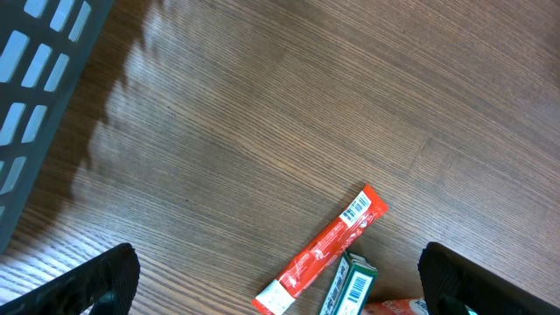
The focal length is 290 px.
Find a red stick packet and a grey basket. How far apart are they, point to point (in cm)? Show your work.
Red stick packet: pixel (368, 206), depth ≈ 27.1 cm
Grey basket: pixel (49, 27), depth ≈ 15.6 cm
Difference across the image ≈ 24.4 cm
Depth difference = 27.1 - 15.6 = 11.5 cm
Distance = sqrt(difference across the image^2 + depth difference^2) = sqrt(24.4^2 + 11.5^2) = 27.0 cm
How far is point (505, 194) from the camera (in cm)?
30.1
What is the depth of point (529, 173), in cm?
30.3
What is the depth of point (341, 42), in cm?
26.2
